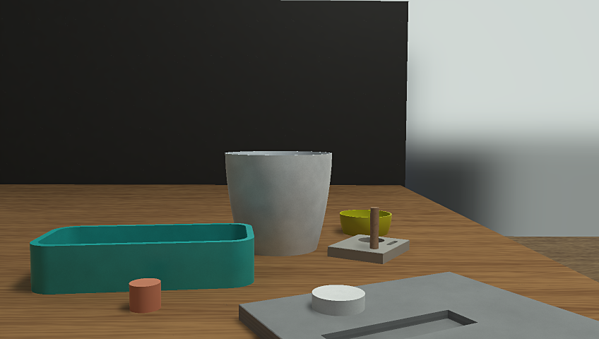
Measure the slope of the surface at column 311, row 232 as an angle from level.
77 deg
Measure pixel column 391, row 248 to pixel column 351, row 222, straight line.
0.125m
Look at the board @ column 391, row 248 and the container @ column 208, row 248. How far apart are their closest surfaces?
0.088m
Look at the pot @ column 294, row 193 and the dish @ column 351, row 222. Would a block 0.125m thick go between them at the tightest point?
no
